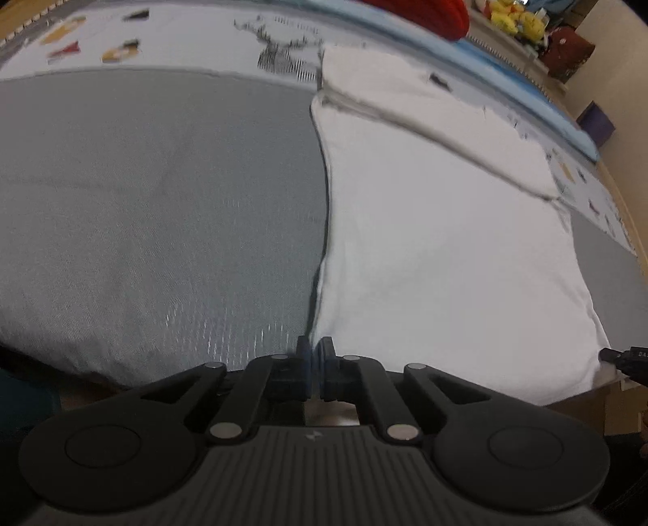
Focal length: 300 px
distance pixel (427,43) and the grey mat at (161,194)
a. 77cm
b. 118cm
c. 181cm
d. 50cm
a.
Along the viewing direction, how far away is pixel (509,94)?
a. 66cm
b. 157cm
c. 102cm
a.
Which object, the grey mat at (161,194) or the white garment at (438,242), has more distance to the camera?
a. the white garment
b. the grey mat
a.
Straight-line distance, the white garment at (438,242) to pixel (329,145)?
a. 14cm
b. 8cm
a.
